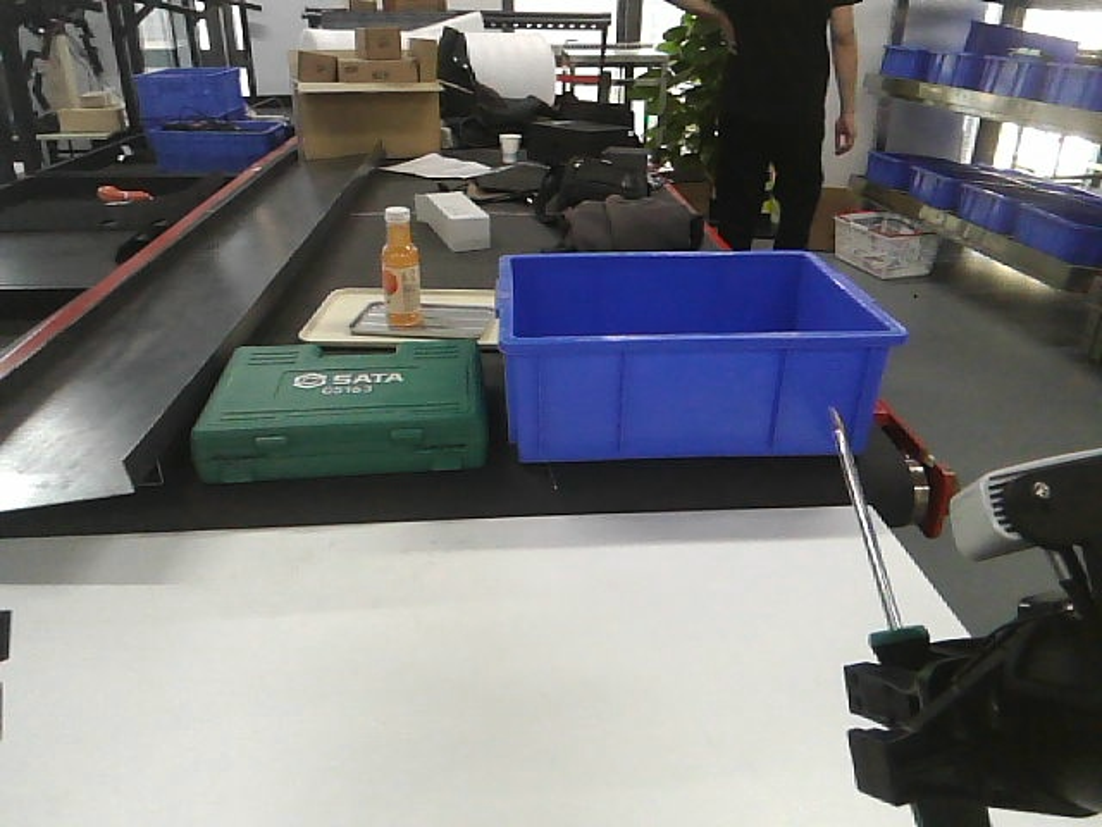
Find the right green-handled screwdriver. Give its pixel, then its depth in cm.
(889, 640), 36.9 cm
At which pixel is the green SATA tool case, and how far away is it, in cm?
(279, 410), 103.9 cm
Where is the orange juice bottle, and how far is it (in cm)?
(402, 273), 141.0 cm
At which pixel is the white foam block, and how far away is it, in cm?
(458, 219), 188.3 cm
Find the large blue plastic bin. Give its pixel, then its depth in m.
(663, 355), 0.972 m
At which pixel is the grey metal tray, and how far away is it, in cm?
(465, 321), 148.9 cm
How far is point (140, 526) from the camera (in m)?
1.005
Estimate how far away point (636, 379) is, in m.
0.997
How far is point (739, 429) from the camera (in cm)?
102.8
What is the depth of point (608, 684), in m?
0.783
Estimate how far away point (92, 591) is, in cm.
90.2
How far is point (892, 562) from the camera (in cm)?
95.4
